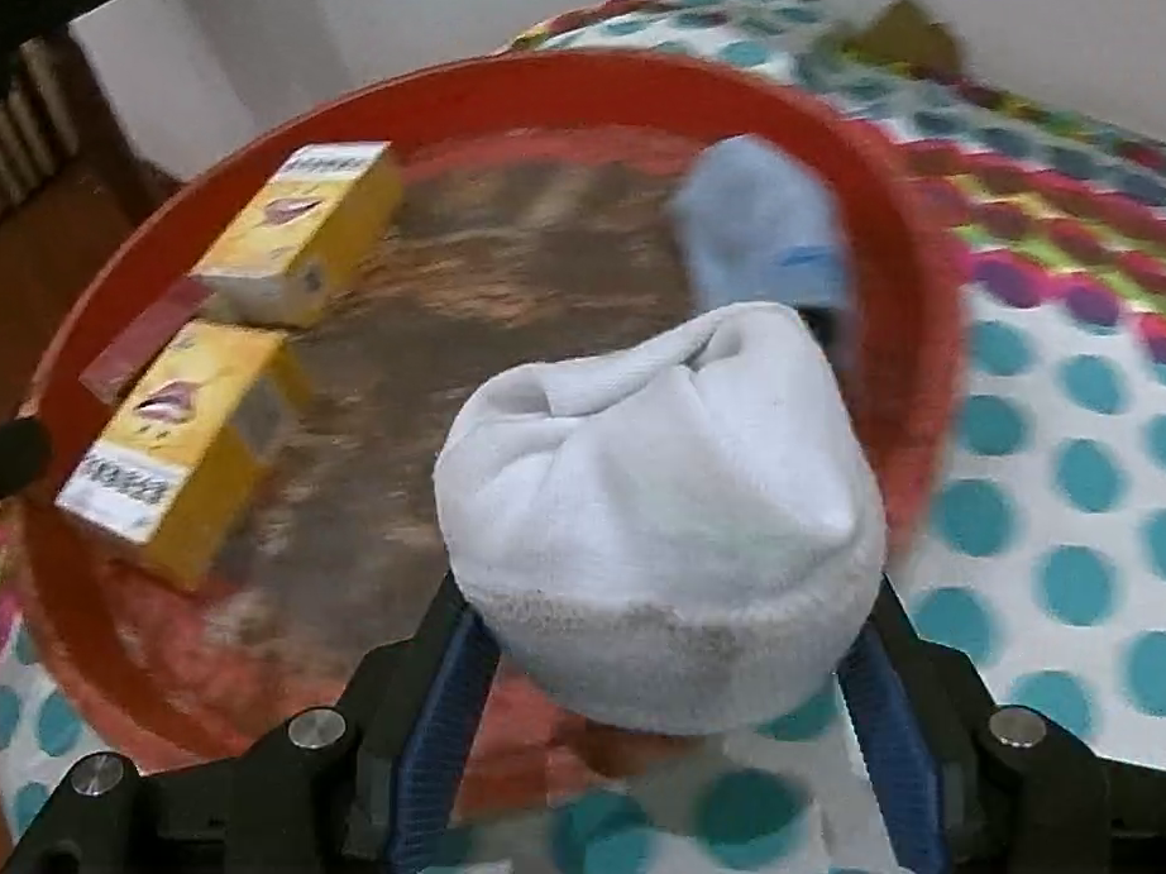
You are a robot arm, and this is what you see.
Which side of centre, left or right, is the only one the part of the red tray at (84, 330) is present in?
Left
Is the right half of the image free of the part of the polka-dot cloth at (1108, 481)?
No
